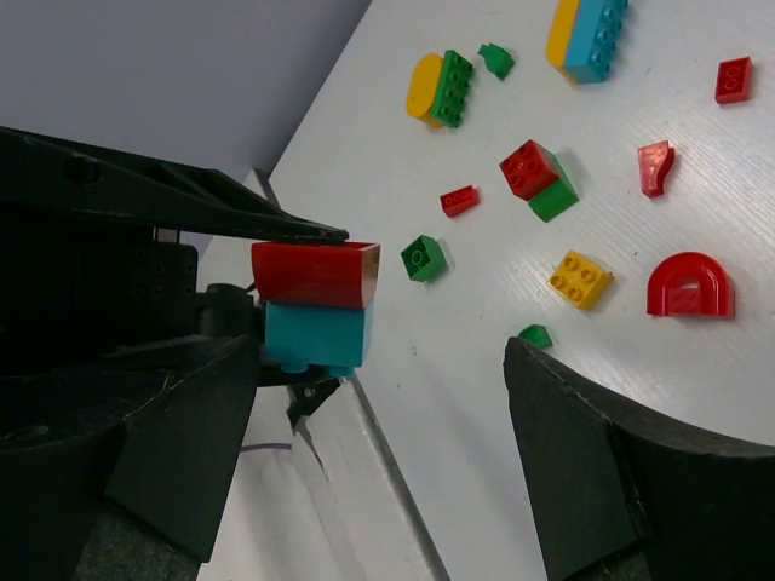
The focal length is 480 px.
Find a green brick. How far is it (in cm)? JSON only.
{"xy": [424, 259], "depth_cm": 44.9}
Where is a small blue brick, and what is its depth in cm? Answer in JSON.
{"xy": [598, 24], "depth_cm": 34.0}
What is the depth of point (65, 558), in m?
0.07
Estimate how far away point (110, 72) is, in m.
0.57
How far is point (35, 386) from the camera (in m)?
0.14
